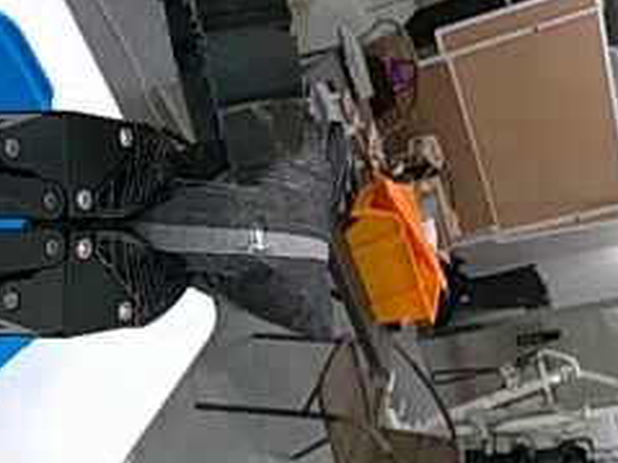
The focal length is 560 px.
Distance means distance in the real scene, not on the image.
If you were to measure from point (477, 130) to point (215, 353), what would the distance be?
2.273 metres

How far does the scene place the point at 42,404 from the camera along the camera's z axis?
0.531 m

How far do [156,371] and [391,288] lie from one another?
2.708ft

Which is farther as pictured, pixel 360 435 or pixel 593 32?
pixel 593 32

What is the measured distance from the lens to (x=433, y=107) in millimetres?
3525

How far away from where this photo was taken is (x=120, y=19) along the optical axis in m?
2.131

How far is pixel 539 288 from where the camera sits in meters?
5.048

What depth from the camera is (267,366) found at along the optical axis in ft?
8.095

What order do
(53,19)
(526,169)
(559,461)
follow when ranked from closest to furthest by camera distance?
(53,19) < (559,461) < (526,169)

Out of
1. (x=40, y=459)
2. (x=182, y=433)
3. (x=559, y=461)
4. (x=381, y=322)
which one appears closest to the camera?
(x=40, y=459)

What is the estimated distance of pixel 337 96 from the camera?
1.510m

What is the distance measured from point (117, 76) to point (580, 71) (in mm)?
2652

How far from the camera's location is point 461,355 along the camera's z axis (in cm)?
501.5

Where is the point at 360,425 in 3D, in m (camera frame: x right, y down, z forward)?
(0.165, 0.607, 1.758)

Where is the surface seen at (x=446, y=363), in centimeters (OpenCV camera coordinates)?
(125.9, 120.7, 505.3)

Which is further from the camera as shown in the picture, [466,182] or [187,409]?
[466,182]

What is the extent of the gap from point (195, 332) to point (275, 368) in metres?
1.831

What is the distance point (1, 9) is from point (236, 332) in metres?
1.871

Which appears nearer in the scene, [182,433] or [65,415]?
[65,415]

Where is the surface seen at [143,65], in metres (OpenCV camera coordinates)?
(-0.617, -0.627, 2.180)

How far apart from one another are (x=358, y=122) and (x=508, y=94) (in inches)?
83.75

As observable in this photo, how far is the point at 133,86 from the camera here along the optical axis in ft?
6.937

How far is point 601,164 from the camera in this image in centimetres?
348.1
